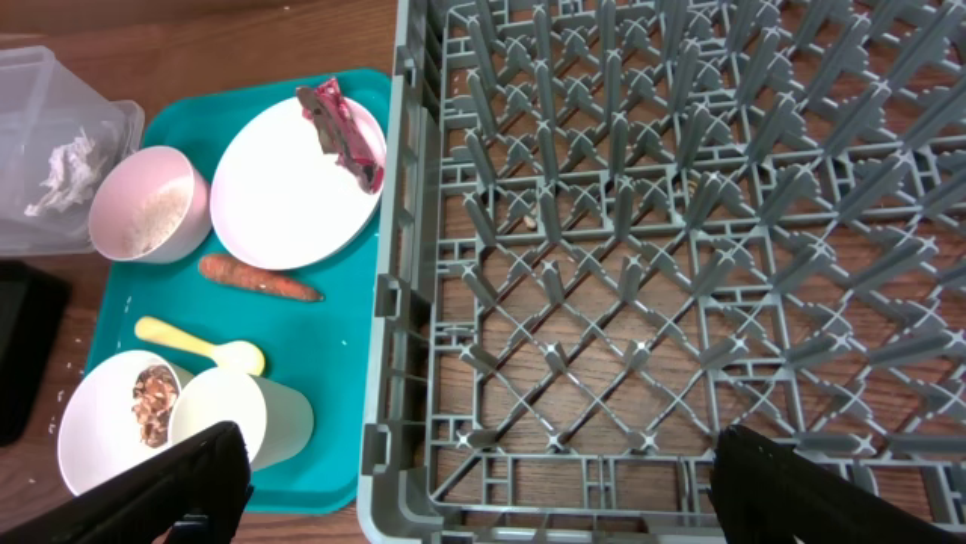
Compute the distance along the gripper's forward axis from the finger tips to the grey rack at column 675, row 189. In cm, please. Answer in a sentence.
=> Depth-wise, along the approach, the grey rack at column 675, row 189 lies in front of the fingers by 31.2 centimeters.
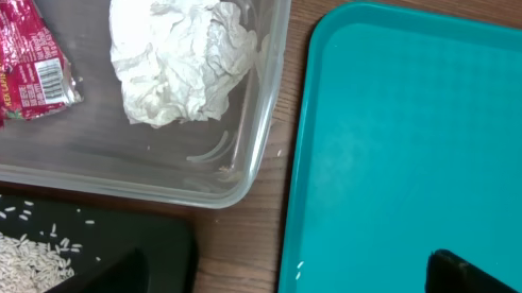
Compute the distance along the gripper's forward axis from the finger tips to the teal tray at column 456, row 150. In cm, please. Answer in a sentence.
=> Depth-wise, along the approach, the teal tray at column 456, row 150 lies in front of the fingers by 20.5 centimeters.
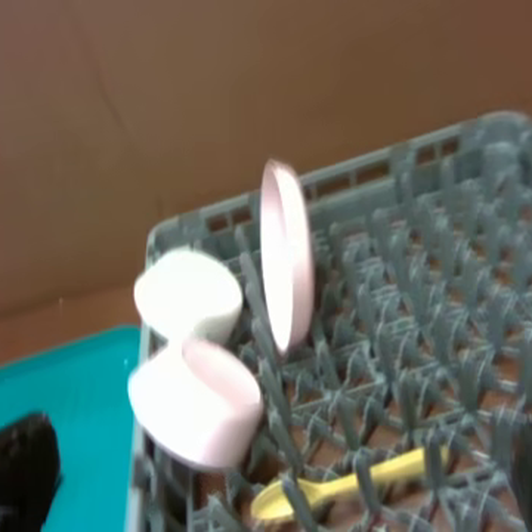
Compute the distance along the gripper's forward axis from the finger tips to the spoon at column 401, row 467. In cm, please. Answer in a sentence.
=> Depth-wise, along the approach, the spoon at column 401, row 467 lies in front of the fingers by 19.8 centimeters.
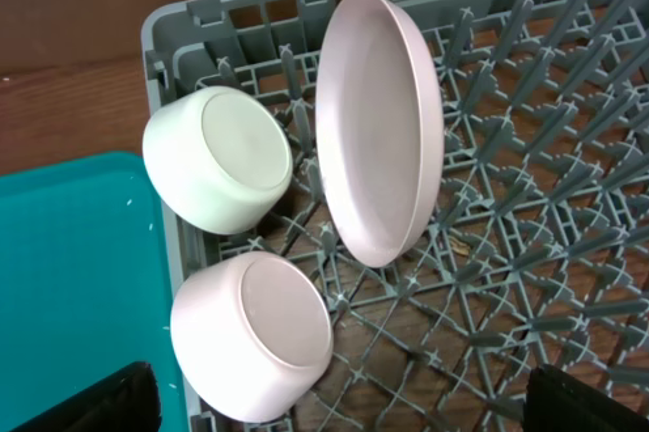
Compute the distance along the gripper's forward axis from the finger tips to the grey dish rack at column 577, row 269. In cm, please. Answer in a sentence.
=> Depth-wise, along the approach, the grey dish rack at column 577, row 269 lies in front of the fingers by 25.9 centimeters.
